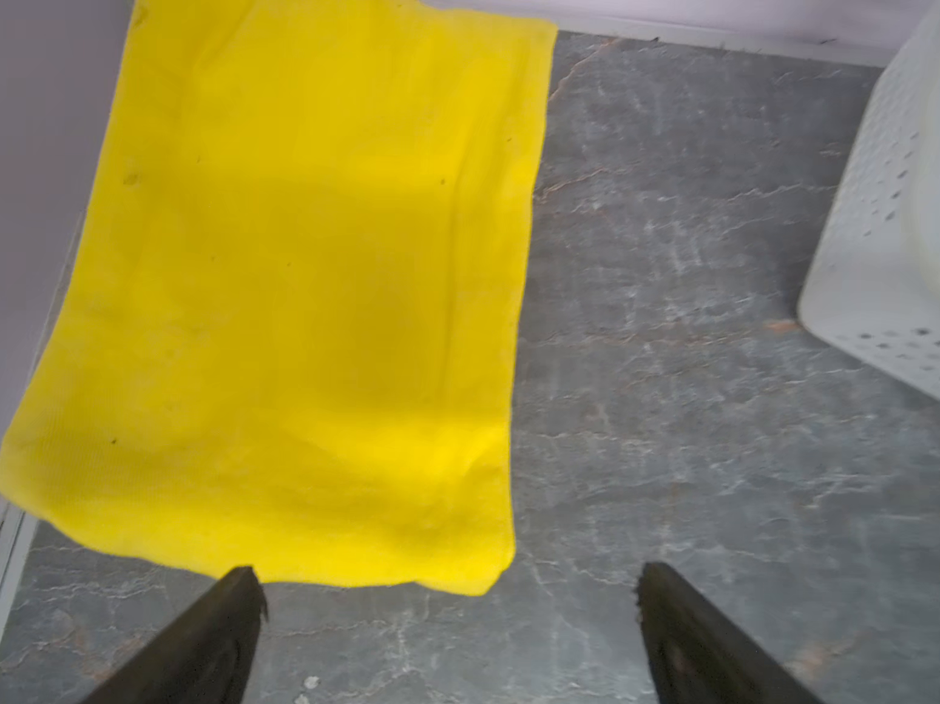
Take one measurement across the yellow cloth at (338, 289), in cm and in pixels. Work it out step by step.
Real span ~ 22.6 cm
Edge pixels: (74, 269), (519, 304)
Span in the image = sqrt((519 - 74)**2 + (304 - 269)**2) = 446 px
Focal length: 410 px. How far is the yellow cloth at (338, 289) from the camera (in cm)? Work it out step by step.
Distance from the camera = focal length * real span / span in the image = 410 * 22.6 / 446 = 20.8 cm
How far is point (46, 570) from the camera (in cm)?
22.0
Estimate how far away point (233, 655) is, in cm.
8.6
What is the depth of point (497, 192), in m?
0.24
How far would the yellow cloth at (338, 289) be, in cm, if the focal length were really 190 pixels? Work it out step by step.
Distance from the camera = focal length * real span / span in the image = 190 * 22.6 / 446 = 9.6 cm
